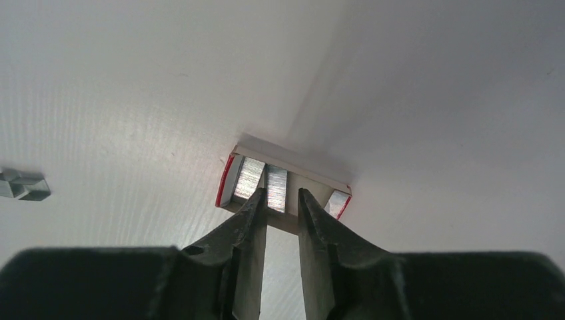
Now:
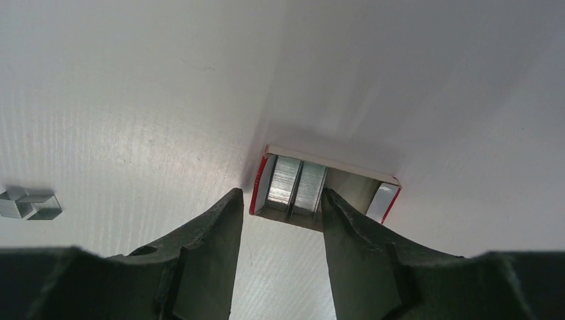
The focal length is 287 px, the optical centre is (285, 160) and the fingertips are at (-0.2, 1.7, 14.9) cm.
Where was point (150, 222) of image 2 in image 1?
[129, 209]
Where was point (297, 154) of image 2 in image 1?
[261, 156]
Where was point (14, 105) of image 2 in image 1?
[13, 96]
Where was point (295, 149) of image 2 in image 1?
[259, 151]
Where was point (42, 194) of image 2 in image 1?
[34, 177]
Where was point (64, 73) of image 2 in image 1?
[57, 71]
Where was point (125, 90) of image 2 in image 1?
[110, 89]
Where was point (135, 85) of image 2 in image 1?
[118, 85]
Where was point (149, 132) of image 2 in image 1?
[130, 127]
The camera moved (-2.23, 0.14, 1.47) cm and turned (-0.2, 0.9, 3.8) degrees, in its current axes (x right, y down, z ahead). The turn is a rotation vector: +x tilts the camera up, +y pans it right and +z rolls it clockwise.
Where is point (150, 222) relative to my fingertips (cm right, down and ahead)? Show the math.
Match in image 1: (129, 209)
Lens distortion: small
Corrected for the turn = (129, 209) rotated by (0.2, -0.9, -3.8) degrees = (127, 219)
Disparity in x = 127 - 150 = -23 px
Pixels from centre = 127 - 285 = -158 px
Depth = (focal length * move right - pixels from centre * move ahead) / disparity = (287 * (-2.23) - (-158) * 1.47) / (-23) = (-640.01 - (-232.26)) / (-23) = -407.75 / (-23) = 17.7 cm
Right of the camera = (x - centre x) * depth / focal length = (150 - 285) * 17.7 / 287 = -8.3 cm
Down from the camera = (y - centre y) * depth / focal length = (222 - 160) * 17.7 / 287 = 3.8 cm
From the fingertips = (right, down, depth) - fingertips = (-8.3, 3.8, 17.7) - (-0.2, 1.7, 14.9) = (-8.1, 2.1, 2.8) cm
Between the fingers? no
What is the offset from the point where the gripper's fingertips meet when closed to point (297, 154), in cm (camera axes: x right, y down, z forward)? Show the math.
Match in image 1: (261, 156)
Lens distortion: small
Corrected for the turn = (261, 156) rotated by (0.2, -0.9, -3.8) degrees = (256, 157)
Disparity in x = 256 - 297 = -41 px
Pixels from centre = 256 - 285 = -29 px
Depth = (focal length * move right - pixels from centre * move ahead) / disparity = (287 * (-2.23) - (-29) * 1.47) / (-41) = (-640.01 - (-42.63)) / (-41) = -597.38 / (-41) = 14.6 cm
Right of the camera = (x - centre x) * depth / focal length = (297 - 285) * 14.6 / 287 = 0.6 cm
Down from the camera = (y - centre y) * depth / focal length = (154 - 160) * 14.6 / 287 = -0.3 cm
From the fingertips = (right, down, depth) - fingertips = (0.6, -0.3, 14.6) - (-0.2, 1.7, 14.9) = (0.8, -2.0, -0.3) cm
Between the fingers? maybe
